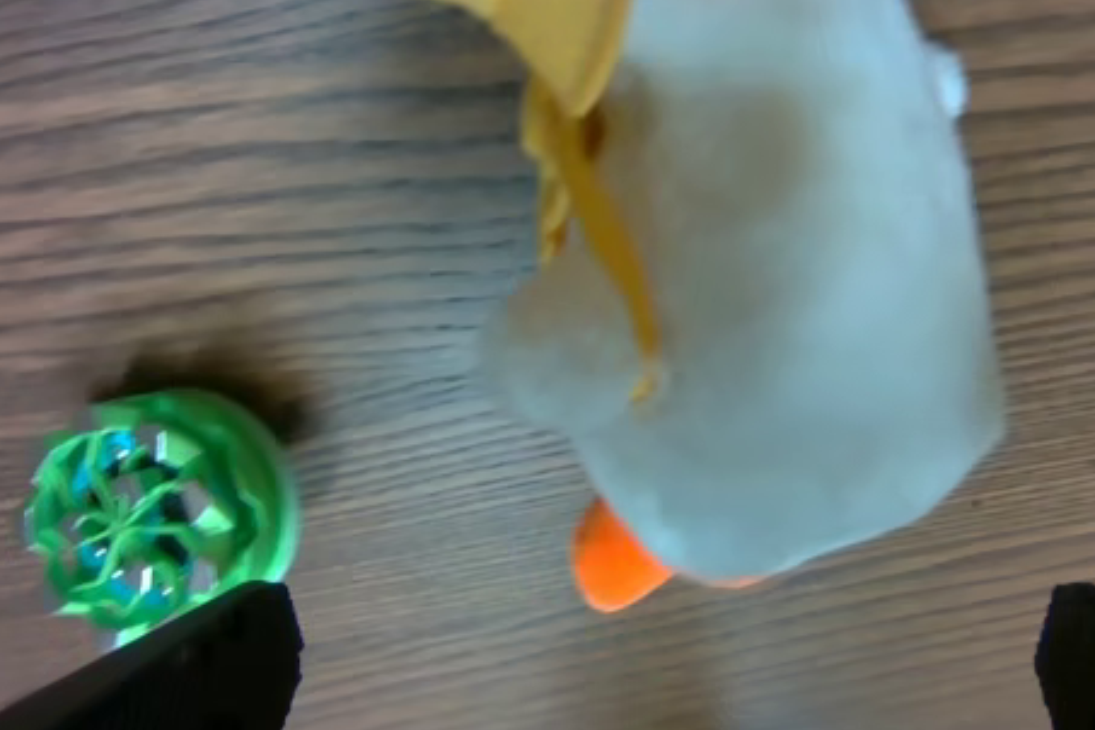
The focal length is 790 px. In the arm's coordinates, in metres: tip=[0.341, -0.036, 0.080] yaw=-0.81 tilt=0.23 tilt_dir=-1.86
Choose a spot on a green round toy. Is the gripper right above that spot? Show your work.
Green round toy: pixel (160, 513)
Going straight down, the gripper lands at: (639, 511)
Offset right in the picture ≈ -0.095 m
Offset up in the picture ≈ -0.037 m
Picture right, in the arm's axes = (cos(yaw), sin(yaw)) = (cos(-0.81), sin(-0.81)) = (0.689, -0.724)
Picture up, in the arm's axes = (-sin(yaw), cos(yaw)) = (0.724, 0.689)
Move = offset right × picture right + offset up × picture up = -0.095 × (0.689, -0.724) + (-0.037) × (0.724, 0.689) = (-0.092, 0.043) m
New position = tip + move = (0.341, -0.036) + (-0.092, 0.043) = (0.249, 0.007) m
Distance to move = √((-0.092)² + 0.043²) = 0.102 m
Lined up (within 0.02 m)? 0.102 ≥ 0.02, so no
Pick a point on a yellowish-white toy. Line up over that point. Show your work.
Yellowish-white toy: pixel (740, 339)
Going straight down, the gripper lands at: (639, 511)
Offset right in the picture ≈ 0.014 m
Offset up in the picture ≈ 0.025 m
Picture right, in the arm's axes = (cos(yaw), sin(yaw)) = (cos(-0.81), sin(-0.81)) = (0.689, -0.724)
Picture up, in the arm's axes = (-sin(yaw), cos(yaw)) = (0.724, 0.689)
Move = offset right × picture right + offset up × picture up = 0.014 × (0.689, -0.724) + 0.025 × (0.724, 0.689) = (0.028, 0.007) m
New position = tip + move = (0.341, -0.036) + (0.028, 0.007) = (0.369, -0.029) m
Distance to move = √(0.028² + 0.007²) = 0.029 m
Lined up to begin with (within 0.02 m)? 0.029 ≥ 0.02, so no
